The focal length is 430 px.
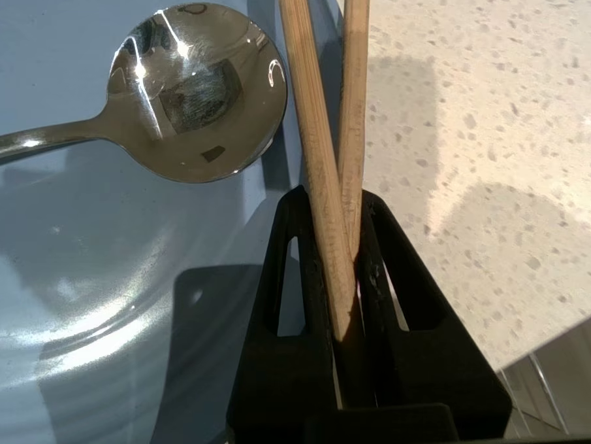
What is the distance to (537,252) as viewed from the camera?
15.1cm

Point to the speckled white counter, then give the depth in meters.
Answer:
(543,147), 0.155 meters

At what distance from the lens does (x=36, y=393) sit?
0.462 ft

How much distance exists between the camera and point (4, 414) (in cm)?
13.9

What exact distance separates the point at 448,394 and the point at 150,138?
12.8 cm

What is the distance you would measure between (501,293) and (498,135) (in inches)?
2.28

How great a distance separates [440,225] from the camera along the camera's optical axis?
0.493ft

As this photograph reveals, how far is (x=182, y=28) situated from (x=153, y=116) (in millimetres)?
32

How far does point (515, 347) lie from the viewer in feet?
0.478

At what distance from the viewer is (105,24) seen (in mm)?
162

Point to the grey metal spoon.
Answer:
[196, 92]

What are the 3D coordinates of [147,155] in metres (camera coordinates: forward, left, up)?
(0.153, 0.053, 0.024)

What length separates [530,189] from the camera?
0.153 m

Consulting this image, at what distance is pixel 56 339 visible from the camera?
14.6 centimetres

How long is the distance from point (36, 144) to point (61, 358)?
76 mm

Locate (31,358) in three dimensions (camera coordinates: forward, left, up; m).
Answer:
(0.144, 0.089, -0.046)

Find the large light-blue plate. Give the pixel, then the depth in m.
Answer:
(21, 278), 0.150 m
